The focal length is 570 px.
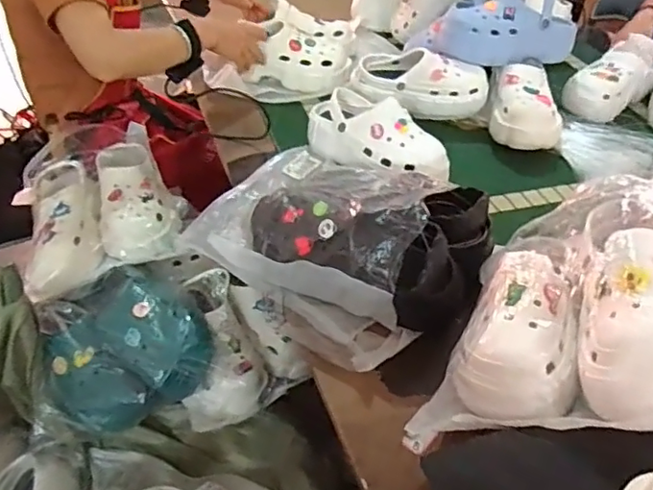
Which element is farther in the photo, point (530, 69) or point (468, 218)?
point (530, 69)

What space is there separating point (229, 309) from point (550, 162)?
623mm

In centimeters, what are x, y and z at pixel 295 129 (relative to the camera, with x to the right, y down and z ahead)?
(-6.3, -23.1, 114.2)

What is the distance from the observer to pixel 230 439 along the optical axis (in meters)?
0.920

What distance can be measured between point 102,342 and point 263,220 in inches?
12.30

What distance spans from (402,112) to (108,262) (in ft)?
1.705

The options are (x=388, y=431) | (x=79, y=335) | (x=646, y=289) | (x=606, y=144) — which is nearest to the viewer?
(x=646, y=289)

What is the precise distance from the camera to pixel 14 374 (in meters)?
0.778

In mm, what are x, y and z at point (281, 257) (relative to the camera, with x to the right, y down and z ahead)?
(-54, 15, 694)

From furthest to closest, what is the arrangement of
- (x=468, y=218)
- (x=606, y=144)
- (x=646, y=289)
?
1. (x=606, y=144)
2. (x=468, y=218)
3. (x=646, y=289)

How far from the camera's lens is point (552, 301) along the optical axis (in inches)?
22.54

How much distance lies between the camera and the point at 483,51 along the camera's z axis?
1052mm

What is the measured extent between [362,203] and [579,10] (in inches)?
57.15

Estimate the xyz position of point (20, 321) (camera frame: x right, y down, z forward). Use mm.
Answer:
(-398, 99, 741)

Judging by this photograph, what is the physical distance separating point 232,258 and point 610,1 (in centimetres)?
195.4

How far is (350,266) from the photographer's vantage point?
0.651m

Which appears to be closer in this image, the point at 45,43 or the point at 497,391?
the point at 497,391

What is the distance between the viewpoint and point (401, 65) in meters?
1.065

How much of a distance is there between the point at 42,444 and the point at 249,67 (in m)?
0.724

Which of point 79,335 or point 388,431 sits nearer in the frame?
point 388,431

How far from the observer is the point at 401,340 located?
67.3 cm

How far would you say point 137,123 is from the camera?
44.64 inches

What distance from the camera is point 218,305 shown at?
0.910 metres
